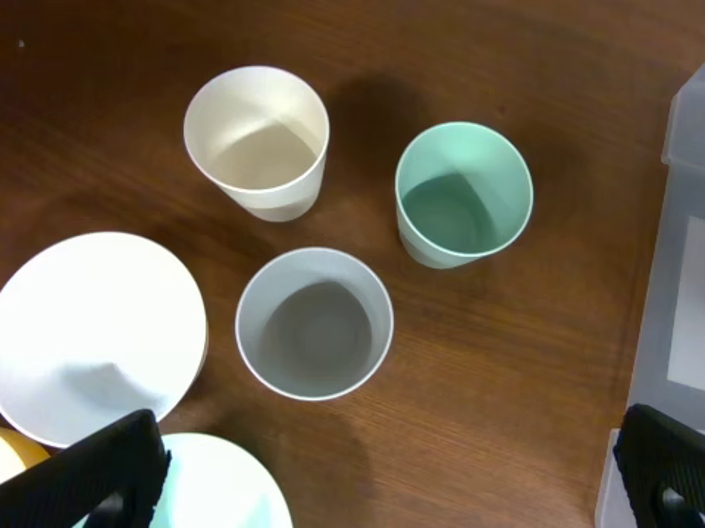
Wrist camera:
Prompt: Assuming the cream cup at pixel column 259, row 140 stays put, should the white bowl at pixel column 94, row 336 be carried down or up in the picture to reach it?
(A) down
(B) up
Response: B

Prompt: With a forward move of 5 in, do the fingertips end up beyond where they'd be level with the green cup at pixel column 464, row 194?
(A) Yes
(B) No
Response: B

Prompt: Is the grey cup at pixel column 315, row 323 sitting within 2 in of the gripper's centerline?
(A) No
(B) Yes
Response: A

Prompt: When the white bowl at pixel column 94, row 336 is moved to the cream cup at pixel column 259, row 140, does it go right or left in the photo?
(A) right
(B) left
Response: A

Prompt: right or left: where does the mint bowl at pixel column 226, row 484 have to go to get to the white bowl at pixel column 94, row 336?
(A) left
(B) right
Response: A

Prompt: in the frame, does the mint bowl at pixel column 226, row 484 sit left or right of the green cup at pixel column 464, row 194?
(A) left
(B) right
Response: A

